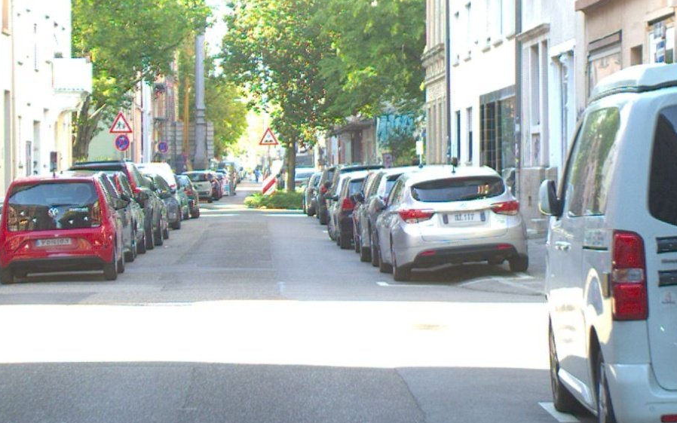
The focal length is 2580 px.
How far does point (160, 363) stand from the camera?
18.9 meters

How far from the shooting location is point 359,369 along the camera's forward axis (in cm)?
1844

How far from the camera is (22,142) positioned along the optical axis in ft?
210

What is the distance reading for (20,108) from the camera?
63817mm

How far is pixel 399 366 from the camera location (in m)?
18.8

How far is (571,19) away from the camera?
48300mm

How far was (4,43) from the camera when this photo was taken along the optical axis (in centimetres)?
5992

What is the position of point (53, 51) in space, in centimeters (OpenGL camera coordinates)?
(-805, 449, -7267)

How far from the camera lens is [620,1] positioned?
4125 cm

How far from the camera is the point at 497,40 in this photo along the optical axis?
2590 inches
